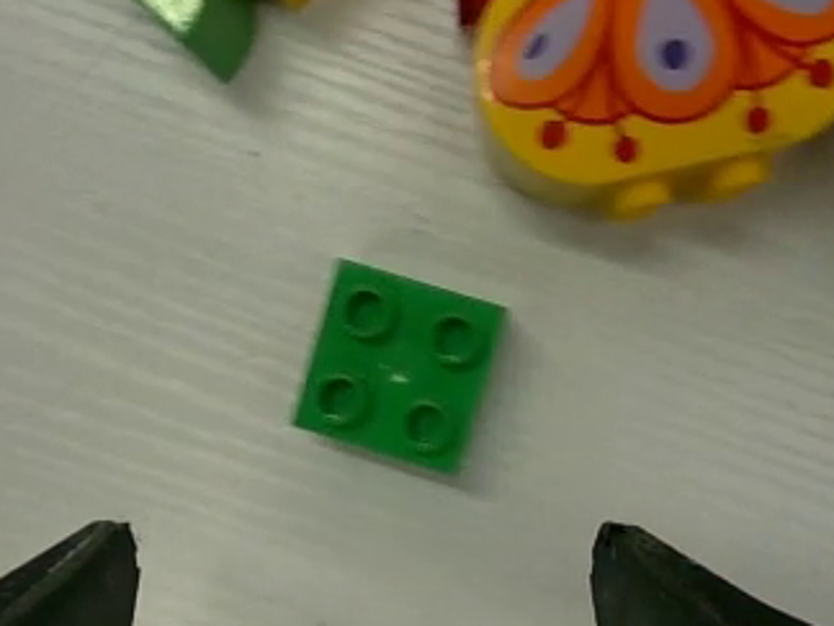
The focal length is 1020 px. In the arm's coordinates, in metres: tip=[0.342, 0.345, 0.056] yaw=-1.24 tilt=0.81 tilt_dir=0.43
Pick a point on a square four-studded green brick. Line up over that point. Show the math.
Square four-studded green brick: pixel (400, 364)
Spot straight below the gripper: (392, 497)
Error right in the image ~ 0.004 m
Error up in the image ~ 0.026 m
Image right, in the arm's axes = (cos(yaw), sin(yaw)) = (cos(-1.24), sin(-1.24)) = (0.325, -0.946)
Image up, in the arm's axes = (-sin(yaw), cos(yaw)) = (0.946, 0.325)
Move = error right * image right + error up * image up = 0.004 * (0.325, -0.946) + 0.026 * (0.946, 0.325) = (0.026, 0.005) m
Goal = tip + move = (0.342, 0.345) + (0.026, 0.005) = (0.368, 0.350) m
Distance to move = sqrt(0.026**2 + 0.005**2) = 0.026 m
Lined up before moving (within 0.02 m)? 0.026 >= 0.02, so no
